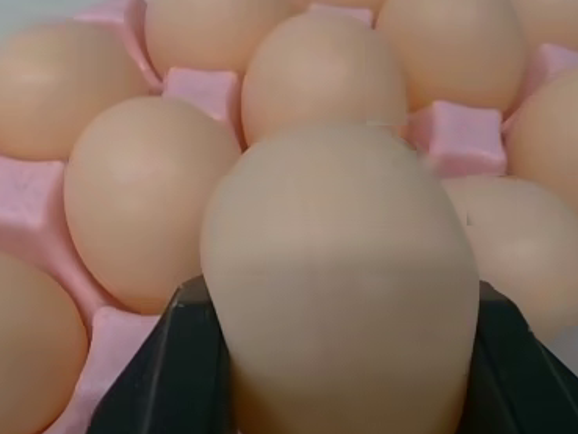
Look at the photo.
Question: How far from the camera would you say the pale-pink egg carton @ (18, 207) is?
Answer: 4.8 inches

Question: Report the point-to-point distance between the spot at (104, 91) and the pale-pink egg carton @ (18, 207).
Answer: 1.2 inches

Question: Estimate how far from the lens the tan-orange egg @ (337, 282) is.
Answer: 2.7 inches

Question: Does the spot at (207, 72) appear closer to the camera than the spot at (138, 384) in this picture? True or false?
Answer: false

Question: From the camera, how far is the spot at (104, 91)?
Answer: 5.2 inches

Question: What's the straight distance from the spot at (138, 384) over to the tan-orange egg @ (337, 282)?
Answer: 1.0 inches

